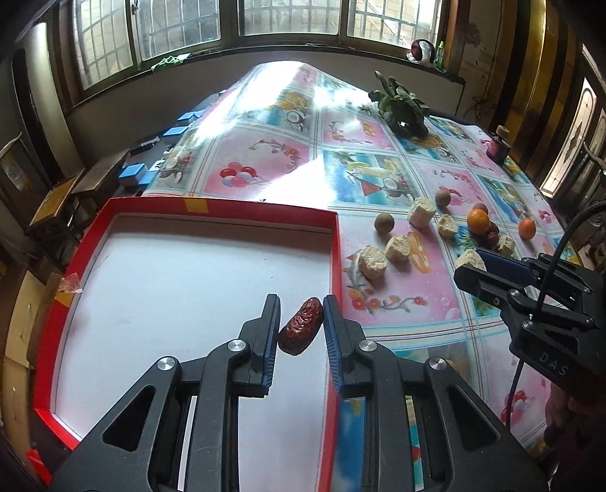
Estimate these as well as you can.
The plant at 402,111, when compared with the red-rimmed white tray at 173,274 in the photo, sits on the right.
To reach the plant, the dark red date would have to move horizontally in the image, toward the right.
In the image, the brown round fruit at 383,223 is, relative to the red-rimmed white tray at 173,274, on the right.
Pushing the plant to the brown round fruit at 383,223 moves it, in depth from the camera, closer
versus the red-rimmed white tray at 173,274, the dark red date in camera depth: closer
